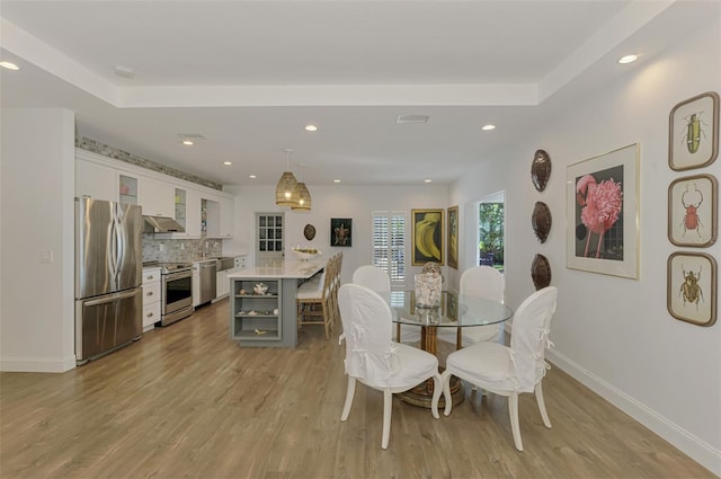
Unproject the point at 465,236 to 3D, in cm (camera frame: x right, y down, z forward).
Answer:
(201, -6, 606)

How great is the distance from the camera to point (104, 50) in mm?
2348

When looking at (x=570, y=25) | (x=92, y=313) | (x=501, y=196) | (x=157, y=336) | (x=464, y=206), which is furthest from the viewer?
(x=464, y=206)

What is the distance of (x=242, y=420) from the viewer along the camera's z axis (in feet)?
7.47

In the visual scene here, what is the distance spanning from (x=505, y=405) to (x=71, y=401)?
11.2 ft

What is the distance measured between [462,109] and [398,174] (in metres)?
3.08

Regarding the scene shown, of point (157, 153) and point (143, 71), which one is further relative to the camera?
point (157, 153)

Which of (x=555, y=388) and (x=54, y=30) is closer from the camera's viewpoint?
(x=54, y=30)

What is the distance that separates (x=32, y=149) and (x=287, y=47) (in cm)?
277

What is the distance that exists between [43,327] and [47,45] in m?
2.50

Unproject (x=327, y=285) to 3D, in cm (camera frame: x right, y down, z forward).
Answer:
(-44, 61, 421)

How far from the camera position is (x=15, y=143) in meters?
3.04

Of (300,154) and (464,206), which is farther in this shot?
(464,206)

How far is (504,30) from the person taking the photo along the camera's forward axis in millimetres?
2113

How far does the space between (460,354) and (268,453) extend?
141 cm

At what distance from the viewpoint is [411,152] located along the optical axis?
4.53m

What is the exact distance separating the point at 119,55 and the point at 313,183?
480 cm

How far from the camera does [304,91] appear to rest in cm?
289

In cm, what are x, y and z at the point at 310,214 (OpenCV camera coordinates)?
(-117, -58, 741)

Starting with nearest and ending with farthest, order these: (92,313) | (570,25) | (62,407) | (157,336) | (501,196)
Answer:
(570,25), (62,407), (92,313), (157,336), (501,196)

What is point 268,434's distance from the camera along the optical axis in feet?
6.95

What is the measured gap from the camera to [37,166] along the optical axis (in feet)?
9.97

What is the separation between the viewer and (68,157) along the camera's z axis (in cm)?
310
